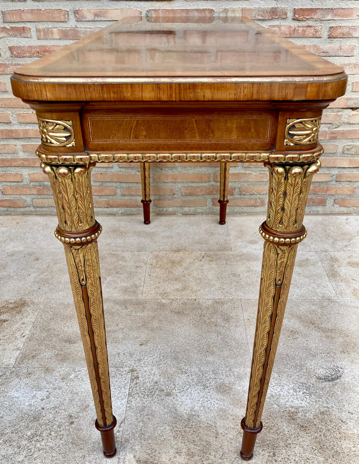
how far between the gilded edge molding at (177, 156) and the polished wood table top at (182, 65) approximately 12.3 centimetres
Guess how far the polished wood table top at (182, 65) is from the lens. approximately 85.4 centimetres
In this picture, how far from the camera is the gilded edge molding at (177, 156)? approximately 85.8 centimetres
